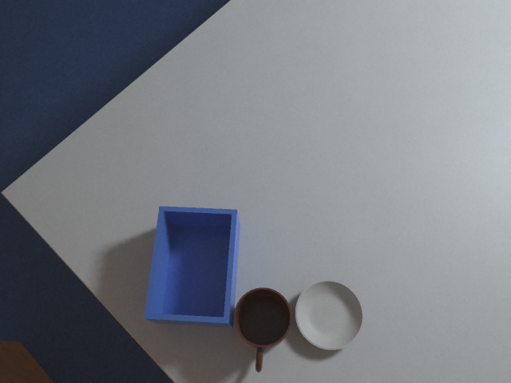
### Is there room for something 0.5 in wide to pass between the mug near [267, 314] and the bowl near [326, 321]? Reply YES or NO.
NO

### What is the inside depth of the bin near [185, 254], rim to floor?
~3.2 in

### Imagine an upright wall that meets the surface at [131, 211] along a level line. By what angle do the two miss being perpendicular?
~0°

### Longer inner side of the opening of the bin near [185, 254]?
~6.6 in

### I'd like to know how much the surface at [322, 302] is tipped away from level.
~1°

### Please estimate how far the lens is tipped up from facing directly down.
~21°

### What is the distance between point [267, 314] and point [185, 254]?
~7.1 in

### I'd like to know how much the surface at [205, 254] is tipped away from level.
~0°

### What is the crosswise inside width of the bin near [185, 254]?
~4.5 in

